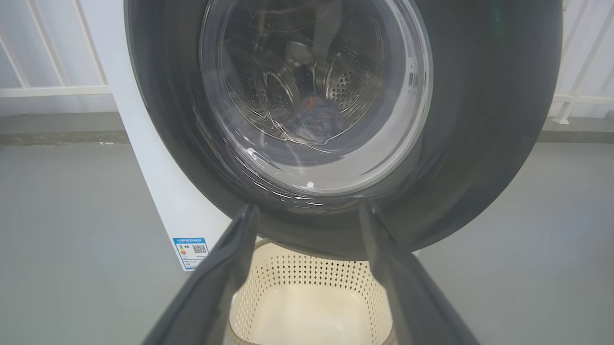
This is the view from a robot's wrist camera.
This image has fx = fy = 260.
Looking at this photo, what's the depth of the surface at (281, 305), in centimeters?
54.1 centimeters
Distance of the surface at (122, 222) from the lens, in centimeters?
71.9 centimeters
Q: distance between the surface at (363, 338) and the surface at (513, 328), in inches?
12.2 inches
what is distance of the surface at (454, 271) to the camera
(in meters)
0.594 meters
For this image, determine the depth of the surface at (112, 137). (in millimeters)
963 millimeters
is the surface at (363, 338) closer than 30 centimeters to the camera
no
